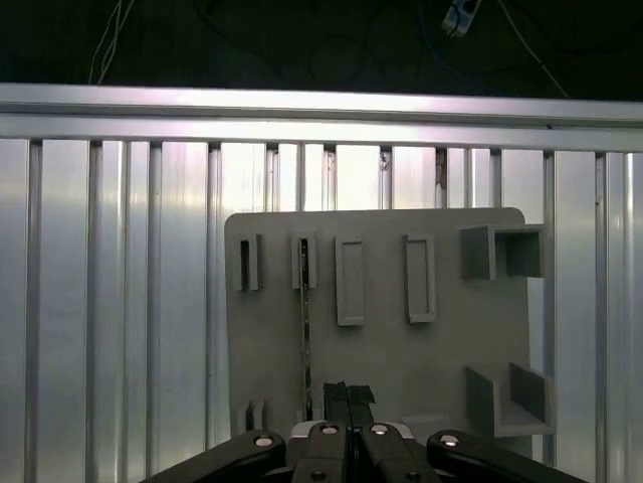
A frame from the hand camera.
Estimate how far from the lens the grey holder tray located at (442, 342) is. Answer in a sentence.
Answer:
The grey holder tray located at (442, 342) has a depth from the camera of 27.1 centimeters.
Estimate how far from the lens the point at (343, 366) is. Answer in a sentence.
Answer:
The point at (343, 366) has a depth from the camera of 26.8 centimeters.
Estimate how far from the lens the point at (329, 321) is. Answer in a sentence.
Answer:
The point at (329, 321) has a depth from the camera of 26.8 centimeters.
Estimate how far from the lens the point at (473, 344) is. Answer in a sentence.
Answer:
The point at (473, 344) has a depth from the camera of 27.2 centimeters.
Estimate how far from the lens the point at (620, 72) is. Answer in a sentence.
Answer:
The point at (620, 72) has a depth from the camera of 116.4 centimeters.
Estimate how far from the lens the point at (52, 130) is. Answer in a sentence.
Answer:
The point at (52, 130) has a depth from the camera of 26.7 centimeters.
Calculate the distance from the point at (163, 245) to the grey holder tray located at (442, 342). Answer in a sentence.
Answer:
The distance of the point at (163, 245) from the grey holder tray located at (442, 342) is about 20.2 centimeters.
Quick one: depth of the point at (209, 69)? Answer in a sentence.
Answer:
In camera coordinates, the point at (209, 69) has a depth of 108.8 centimeters.
